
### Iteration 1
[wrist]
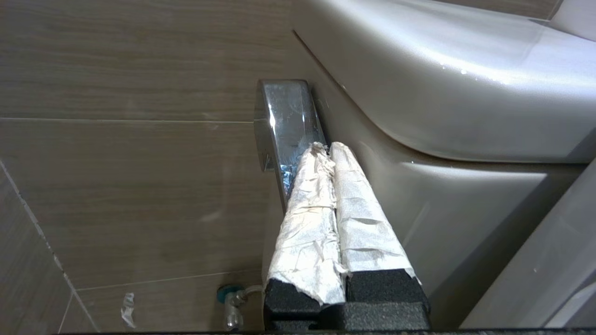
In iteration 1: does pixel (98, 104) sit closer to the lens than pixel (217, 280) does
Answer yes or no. yes

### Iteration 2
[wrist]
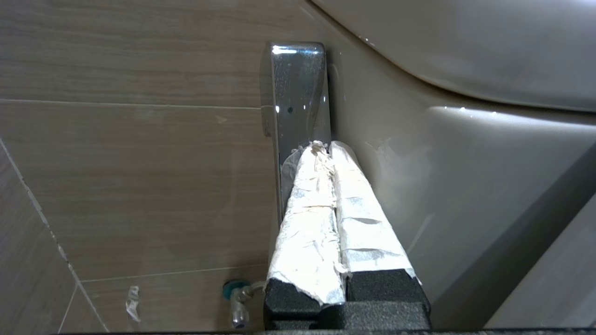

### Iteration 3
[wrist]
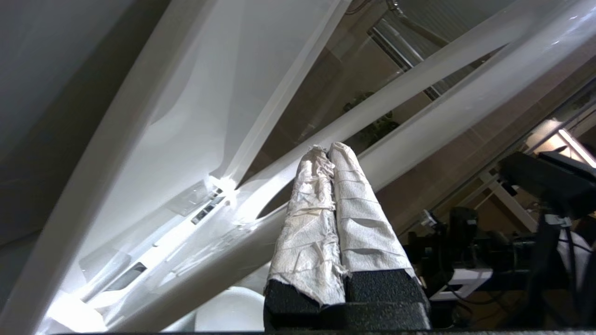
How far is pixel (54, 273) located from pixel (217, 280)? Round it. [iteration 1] I'd say 25 cm.
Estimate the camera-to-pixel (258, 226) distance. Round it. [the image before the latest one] Close to 53 cm.
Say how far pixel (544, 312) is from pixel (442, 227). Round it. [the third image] That's roughly 28 cm.
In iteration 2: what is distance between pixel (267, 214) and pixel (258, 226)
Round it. Around 3 cm.
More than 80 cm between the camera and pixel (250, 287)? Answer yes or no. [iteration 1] no
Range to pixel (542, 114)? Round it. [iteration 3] Its depth is about 103 cm.
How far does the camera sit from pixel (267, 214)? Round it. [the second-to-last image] I'd estimate 51 cm.
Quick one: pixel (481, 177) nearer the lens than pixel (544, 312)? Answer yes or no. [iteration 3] no
